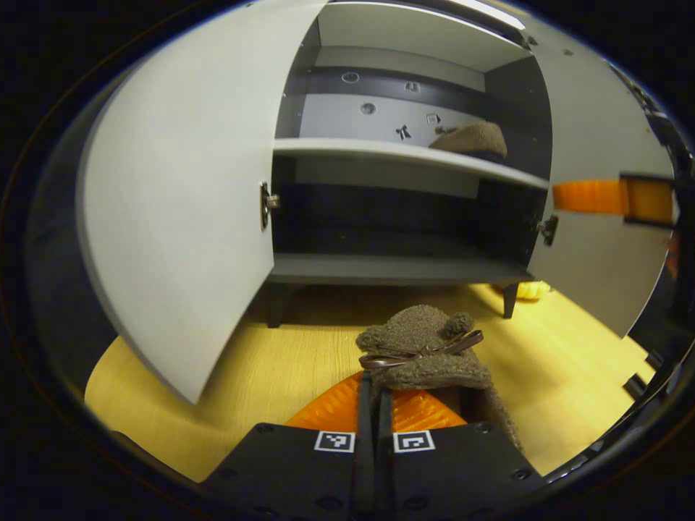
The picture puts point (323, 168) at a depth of 52 centimeters.
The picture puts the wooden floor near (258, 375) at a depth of 26 centimeters.
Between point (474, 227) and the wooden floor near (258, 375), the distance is 62 centimeters.
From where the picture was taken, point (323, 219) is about 57 centimeters away.
